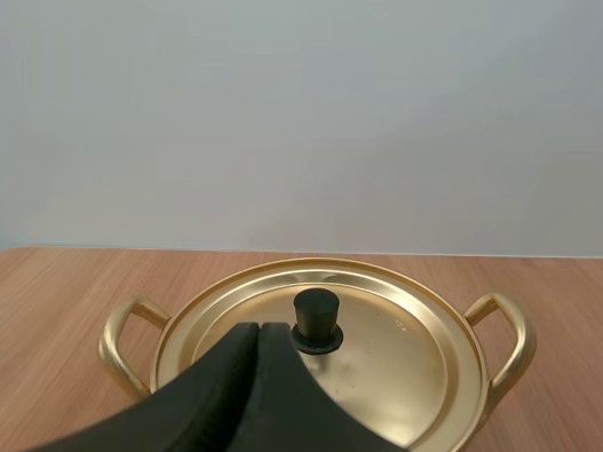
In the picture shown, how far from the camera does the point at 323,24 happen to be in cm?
35.0

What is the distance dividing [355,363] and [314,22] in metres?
0.264

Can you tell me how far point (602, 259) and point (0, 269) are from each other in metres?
0.585

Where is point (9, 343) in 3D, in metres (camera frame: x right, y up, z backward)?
(-0.220, -0.089, -0.336)

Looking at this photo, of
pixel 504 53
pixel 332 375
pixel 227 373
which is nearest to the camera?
pixel 227 373

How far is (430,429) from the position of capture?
18.8 cm

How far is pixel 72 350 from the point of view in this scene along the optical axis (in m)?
0.329

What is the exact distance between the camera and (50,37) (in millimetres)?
365

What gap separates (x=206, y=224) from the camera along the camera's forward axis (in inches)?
17.48

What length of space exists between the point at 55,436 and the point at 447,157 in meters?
0.360

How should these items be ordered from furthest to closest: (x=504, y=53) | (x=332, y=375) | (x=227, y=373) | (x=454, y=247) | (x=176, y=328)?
(x=454, y=247) → (x=504, y=53) → (x=176, y=328) → (x=332, y=375) → (x=227, y=373)

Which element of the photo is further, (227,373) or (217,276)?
(217,276)

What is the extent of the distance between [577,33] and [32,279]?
0.511 meters

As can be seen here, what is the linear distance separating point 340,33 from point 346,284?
20.1cm

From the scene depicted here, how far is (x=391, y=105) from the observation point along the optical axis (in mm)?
378

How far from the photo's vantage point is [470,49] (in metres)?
0.353

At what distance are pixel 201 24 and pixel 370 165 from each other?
0.183 meters

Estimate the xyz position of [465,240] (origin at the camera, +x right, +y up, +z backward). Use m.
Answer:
(0.161, -0.015, -0.435)

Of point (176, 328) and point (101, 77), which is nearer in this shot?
point (176, 328)

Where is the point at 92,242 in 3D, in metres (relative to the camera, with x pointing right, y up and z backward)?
(-0.216, -0.017, -0.462)

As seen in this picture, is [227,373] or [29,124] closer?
[227,373]

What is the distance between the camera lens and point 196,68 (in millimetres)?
371

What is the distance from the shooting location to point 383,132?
389mm
